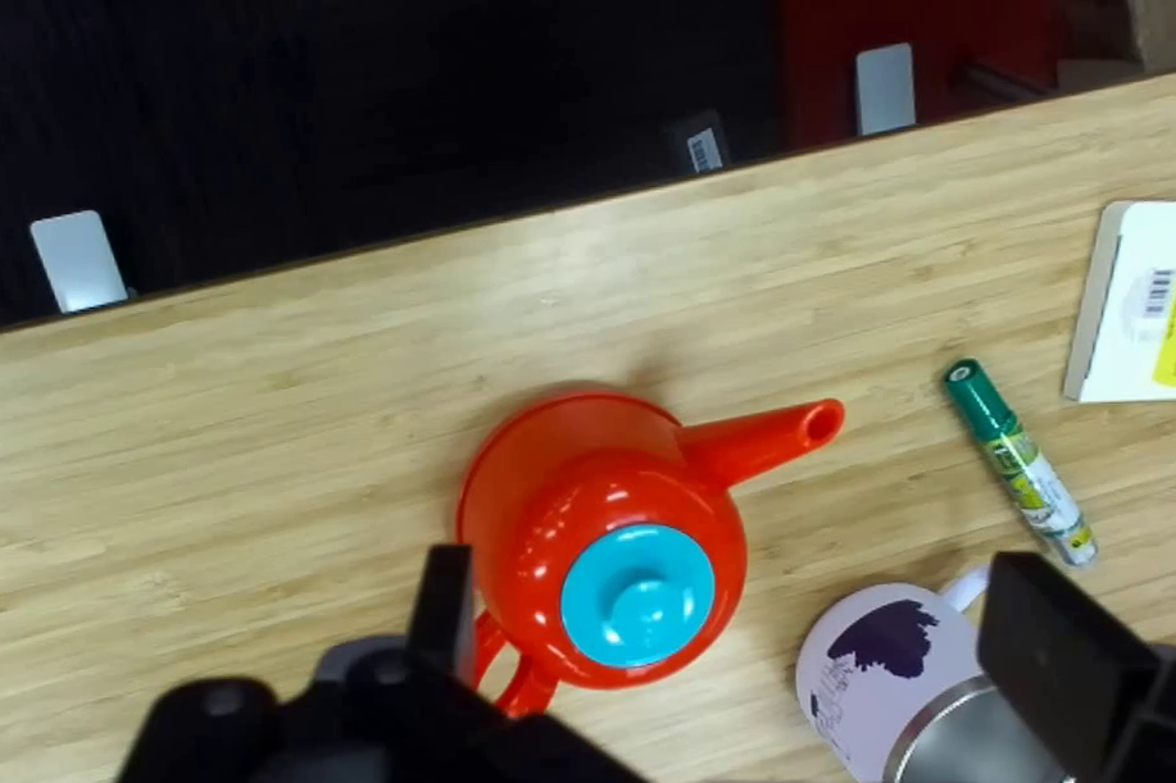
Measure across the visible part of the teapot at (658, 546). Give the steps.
Physical size ≈ 10.9 cm
Opposite edges: (640, 400), (674, 672)
Apparent size = sqrt((674 - 640)^2 + (672 - 400)^2) = 274 px
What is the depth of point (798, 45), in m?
1.390
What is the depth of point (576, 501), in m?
0.335
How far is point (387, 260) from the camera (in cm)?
36.8
